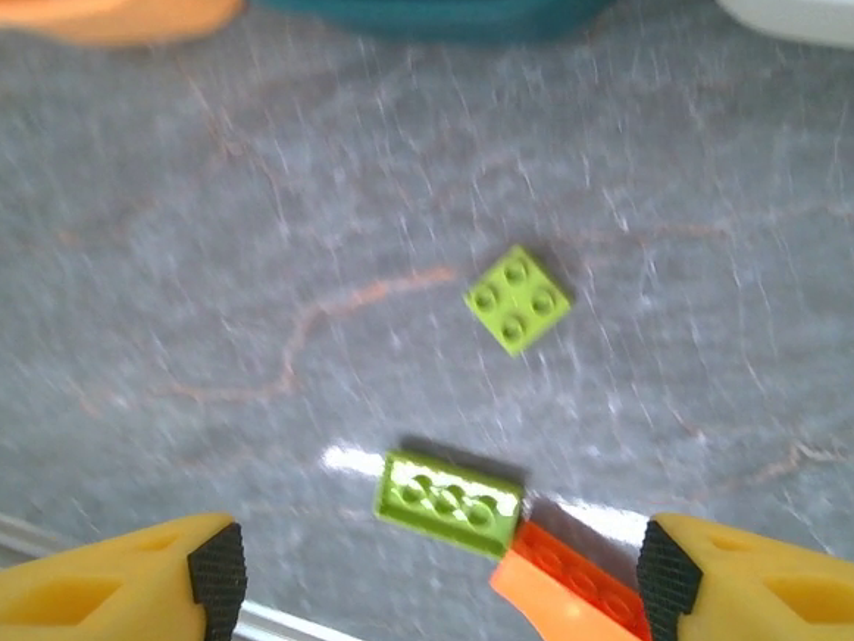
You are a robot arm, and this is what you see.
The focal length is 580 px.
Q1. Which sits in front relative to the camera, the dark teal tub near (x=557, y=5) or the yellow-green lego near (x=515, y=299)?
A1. dark teal tub

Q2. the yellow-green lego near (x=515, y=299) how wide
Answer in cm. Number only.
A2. 3.2

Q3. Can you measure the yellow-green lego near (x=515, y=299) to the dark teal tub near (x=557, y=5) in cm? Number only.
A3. 10.3

